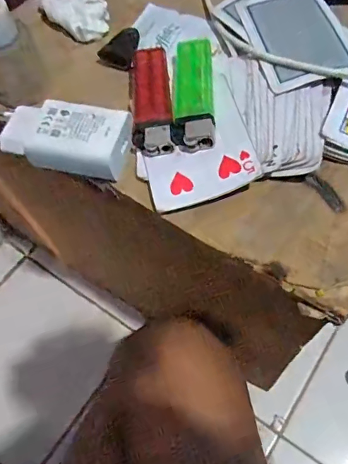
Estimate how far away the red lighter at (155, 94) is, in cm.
26.6
